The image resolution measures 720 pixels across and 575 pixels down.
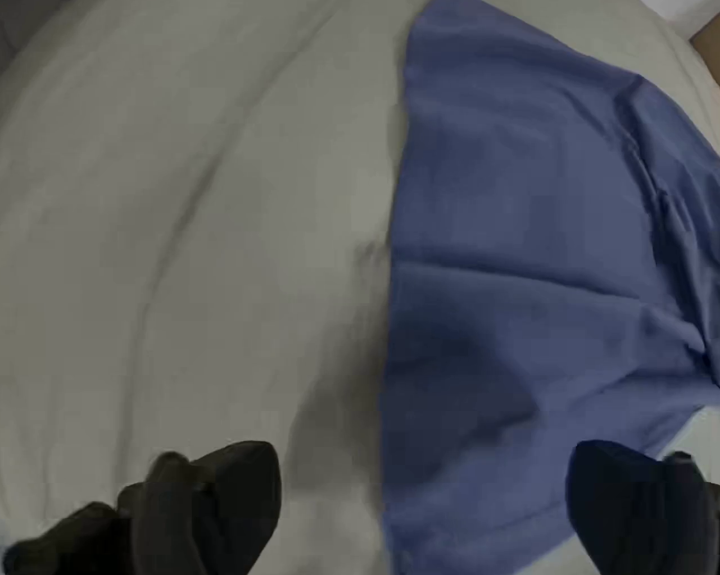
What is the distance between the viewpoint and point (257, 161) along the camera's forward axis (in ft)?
0.389

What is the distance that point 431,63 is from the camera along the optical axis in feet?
0.460

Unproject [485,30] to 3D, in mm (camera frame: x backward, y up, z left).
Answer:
(-147, 164, -68)

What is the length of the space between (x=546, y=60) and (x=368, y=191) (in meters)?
0.158

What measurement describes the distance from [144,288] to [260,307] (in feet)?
0.154

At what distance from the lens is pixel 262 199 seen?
115mm

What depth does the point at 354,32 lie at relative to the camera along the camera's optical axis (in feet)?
0.472

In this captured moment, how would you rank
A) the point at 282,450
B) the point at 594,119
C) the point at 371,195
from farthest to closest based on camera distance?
the point at 594,119, the point at 371,195, the point at 282,450

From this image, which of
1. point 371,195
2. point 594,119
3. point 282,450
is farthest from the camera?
point 594,119

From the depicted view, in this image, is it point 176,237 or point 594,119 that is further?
point 594,119

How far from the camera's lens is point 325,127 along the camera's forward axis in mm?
125

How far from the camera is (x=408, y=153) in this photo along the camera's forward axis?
12.5cm

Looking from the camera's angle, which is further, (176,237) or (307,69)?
(307,69)

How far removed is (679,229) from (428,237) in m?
0.168

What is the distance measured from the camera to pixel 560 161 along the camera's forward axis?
13.3 centimetres

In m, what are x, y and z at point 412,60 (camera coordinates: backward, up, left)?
(-0.140, 0.119, -0.022)

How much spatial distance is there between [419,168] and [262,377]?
9.9 centimetres

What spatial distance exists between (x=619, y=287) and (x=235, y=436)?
0.582 feet

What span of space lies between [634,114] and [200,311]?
0.276 metres

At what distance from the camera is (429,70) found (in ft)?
0.454

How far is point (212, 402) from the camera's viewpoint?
0.315 ft

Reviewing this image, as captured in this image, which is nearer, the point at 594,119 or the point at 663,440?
the point at 663,440

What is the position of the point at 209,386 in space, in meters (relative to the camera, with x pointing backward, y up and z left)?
(-0.097, -0.031, 0.051)
